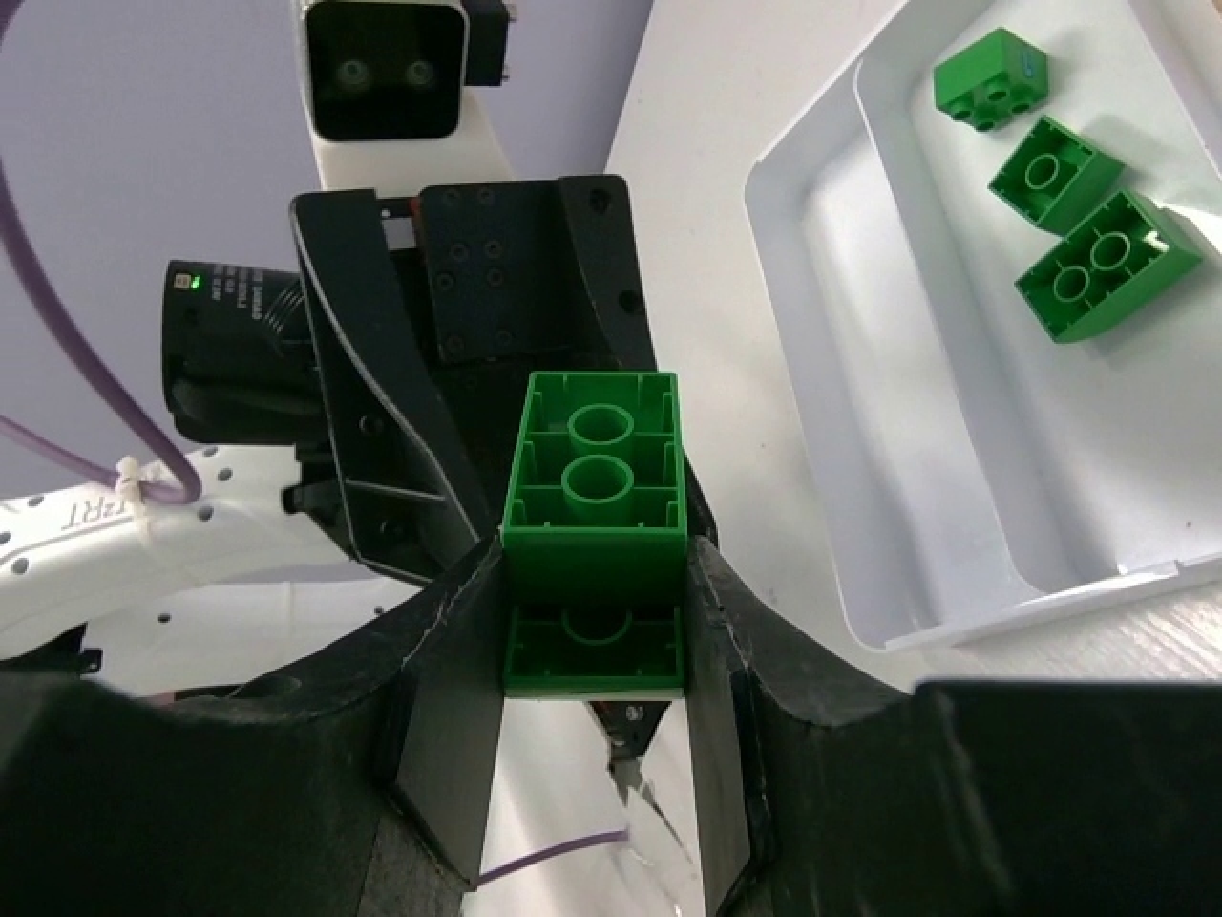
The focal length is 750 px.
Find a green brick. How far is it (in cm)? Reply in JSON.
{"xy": [995, 81], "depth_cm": 29.9}
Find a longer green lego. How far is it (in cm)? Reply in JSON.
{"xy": [596, 507], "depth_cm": 13.2}
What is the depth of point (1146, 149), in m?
0.27
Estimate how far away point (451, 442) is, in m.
0.18
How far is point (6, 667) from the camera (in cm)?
37.4
